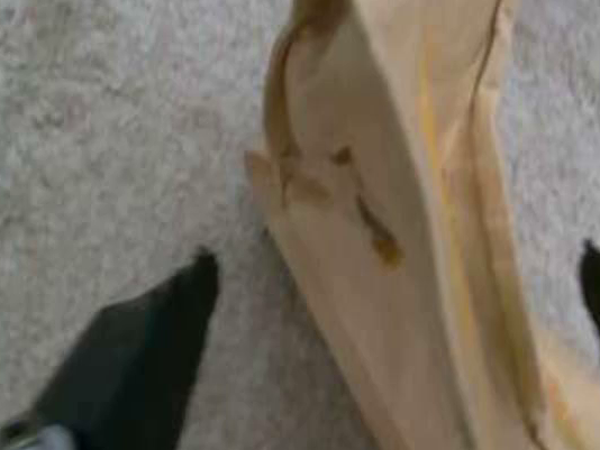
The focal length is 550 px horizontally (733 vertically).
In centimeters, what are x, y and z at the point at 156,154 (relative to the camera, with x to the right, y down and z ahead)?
(-4.0, -1.5, 16.3)

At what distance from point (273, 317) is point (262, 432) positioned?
0.025 metres

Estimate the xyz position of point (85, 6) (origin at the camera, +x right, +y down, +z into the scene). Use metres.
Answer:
(-0.062, -0.048, 0.172)

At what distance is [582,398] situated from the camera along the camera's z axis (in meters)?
0.153

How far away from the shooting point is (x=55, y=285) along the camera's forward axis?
0.470 feet

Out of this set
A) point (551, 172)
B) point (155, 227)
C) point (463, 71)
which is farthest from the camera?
point (551, 172)

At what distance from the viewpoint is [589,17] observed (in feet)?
0.817

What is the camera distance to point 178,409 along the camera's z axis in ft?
0.354

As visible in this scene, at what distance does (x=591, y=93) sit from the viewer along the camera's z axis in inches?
9.14

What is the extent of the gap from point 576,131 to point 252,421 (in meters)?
0.166

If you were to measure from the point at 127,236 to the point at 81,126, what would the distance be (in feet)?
0.089

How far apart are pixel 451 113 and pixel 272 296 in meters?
0.064

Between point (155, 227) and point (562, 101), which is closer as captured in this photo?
point (155, 227)

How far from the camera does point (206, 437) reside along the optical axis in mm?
140

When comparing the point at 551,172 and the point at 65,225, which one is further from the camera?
the point at 551,172

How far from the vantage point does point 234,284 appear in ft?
0.514

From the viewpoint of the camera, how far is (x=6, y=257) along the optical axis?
0.466ft

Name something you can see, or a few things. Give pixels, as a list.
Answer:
- paper bag (406, 107)
